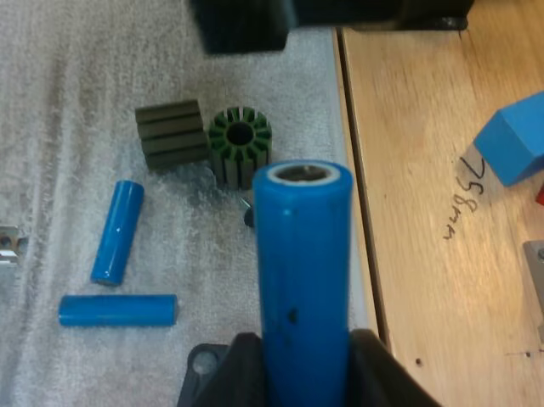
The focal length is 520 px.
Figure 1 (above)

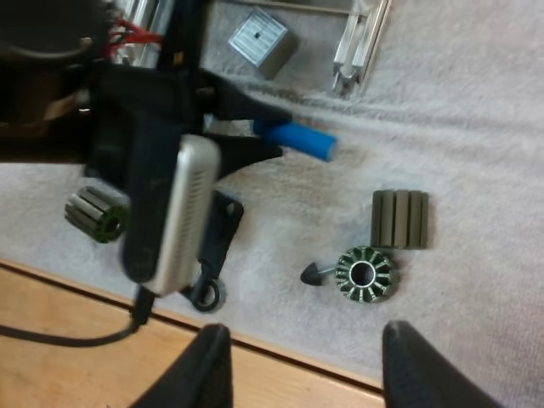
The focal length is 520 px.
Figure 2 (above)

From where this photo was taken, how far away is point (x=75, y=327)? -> About 496 millimetres.
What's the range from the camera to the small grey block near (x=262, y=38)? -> About 432 millimetres.
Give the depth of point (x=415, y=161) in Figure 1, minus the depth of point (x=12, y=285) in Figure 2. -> -166 millimetres.
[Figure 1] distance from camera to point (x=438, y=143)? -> About 372 millimetres.
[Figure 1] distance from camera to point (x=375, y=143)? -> About 370 millimetres.
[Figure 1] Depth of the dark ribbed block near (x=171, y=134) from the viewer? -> About 336 millimetres.
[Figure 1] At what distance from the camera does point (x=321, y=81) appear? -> About 387 millimetres.
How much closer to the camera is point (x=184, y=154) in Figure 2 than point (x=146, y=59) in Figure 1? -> 147 millimetres.
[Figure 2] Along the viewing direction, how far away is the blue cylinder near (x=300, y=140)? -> About 361 millimetres.
